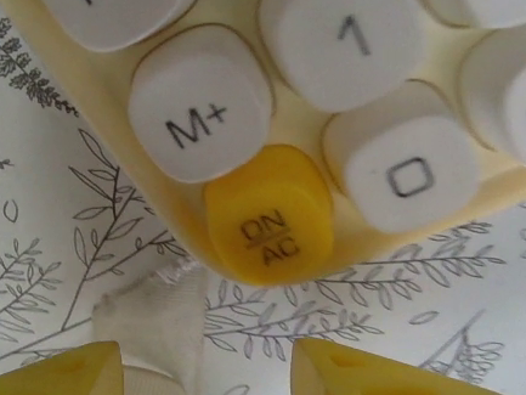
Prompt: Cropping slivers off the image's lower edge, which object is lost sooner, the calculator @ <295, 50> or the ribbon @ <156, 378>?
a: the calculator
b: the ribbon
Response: b

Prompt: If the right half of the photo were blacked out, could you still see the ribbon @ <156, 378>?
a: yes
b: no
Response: a

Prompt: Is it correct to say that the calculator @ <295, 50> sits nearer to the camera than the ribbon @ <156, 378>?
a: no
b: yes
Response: b

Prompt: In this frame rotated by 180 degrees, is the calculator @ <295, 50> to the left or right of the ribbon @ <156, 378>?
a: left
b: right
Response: a

